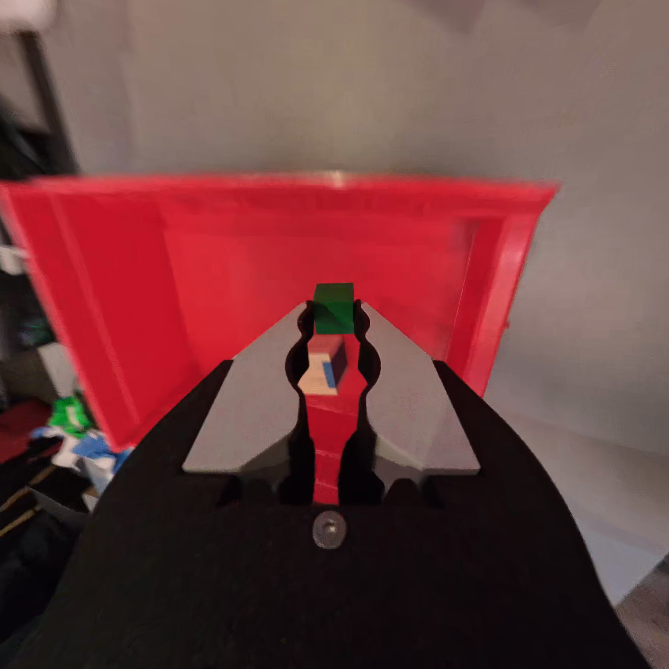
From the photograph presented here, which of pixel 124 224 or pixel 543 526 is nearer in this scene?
pixel 543 526

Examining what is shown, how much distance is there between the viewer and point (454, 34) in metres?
0.155

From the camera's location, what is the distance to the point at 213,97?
0.205 m

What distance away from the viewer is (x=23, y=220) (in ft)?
0.563

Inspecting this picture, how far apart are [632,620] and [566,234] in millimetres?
1813

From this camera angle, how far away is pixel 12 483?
0.825m

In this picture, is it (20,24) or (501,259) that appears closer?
(501,259)

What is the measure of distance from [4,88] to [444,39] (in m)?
0.375

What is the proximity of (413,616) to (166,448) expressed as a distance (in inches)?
2.35

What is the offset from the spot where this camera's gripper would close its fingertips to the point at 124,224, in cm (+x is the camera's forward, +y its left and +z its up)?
(7.2, 16.8, 7.4)

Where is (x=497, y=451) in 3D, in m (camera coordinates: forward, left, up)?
(0.067, -0.039, -0.028)

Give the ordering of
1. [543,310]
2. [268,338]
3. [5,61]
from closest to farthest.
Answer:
1. [268,338]
2. [543,310]
3. [5,61]

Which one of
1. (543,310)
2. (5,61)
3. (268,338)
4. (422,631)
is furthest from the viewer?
(5,61)

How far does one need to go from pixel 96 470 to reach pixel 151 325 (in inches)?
12.86

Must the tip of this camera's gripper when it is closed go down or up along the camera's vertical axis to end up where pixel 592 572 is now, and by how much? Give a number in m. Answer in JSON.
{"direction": "down", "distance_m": 0.055}

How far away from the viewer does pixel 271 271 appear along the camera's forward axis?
245 mm

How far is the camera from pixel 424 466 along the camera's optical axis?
64mm

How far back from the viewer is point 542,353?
209 millimetres

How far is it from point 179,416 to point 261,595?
0.158 feet

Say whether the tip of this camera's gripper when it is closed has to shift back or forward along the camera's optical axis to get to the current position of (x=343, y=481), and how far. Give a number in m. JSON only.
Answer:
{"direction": "forward", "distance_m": 0.069}

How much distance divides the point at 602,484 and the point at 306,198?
323mm

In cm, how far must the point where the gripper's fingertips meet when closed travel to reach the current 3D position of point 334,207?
7.3

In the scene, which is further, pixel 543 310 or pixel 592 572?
pixel 543 310

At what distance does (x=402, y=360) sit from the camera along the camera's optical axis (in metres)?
0.096

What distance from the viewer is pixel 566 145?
6.31 inches

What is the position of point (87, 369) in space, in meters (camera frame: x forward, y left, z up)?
(0.221, 0.195, -0.028)

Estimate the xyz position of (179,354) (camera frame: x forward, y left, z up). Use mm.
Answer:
(298, 164, -21)
